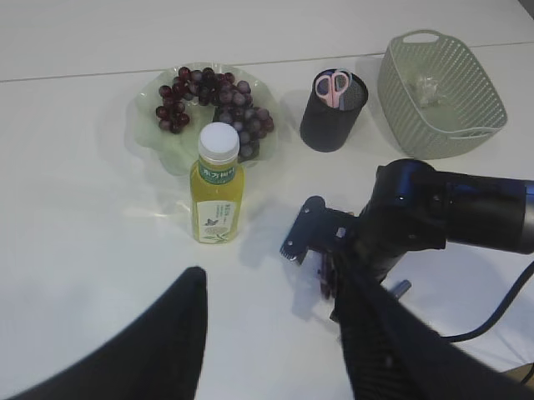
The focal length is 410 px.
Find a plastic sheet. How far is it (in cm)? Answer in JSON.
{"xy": [427, 86], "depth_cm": 70.8}
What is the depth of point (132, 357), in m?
0.07
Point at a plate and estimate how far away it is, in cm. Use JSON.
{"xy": [146, 137], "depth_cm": 58.3}
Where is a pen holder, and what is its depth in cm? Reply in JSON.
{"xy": [329, 125], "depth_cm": 60.5}
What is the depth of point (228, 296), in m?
0.53
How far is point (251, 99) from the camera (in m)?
0.61
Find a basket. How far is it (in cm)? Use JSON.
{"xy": [467, 117], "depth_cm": 70.4}
